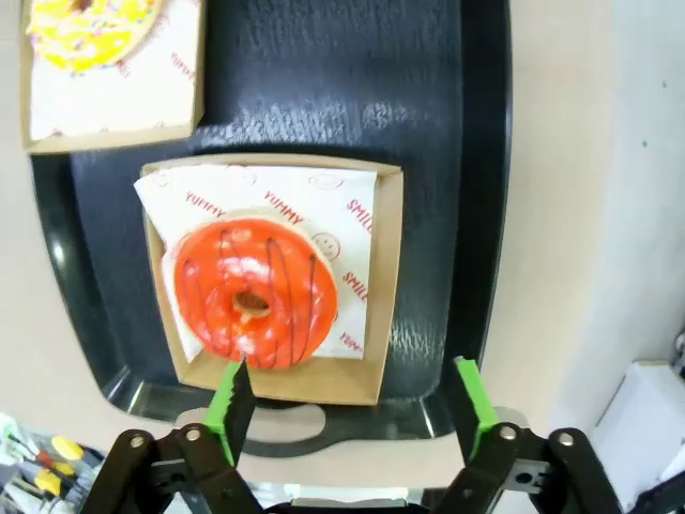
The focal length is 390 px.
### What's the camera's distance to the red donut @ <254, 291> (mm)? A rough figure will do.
198 mm

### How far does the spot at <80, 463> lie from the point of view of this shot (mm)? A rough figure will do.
601 mm

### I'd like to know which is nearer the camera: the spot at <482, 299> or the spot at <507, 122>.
the spot at <507, 122>

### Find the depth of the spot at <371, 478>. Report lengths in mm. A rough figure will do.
322 mm

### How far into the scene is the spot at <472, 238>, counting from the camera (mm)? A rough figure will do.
210 mm

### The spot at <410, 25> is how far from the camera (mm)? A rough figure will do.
174 mm

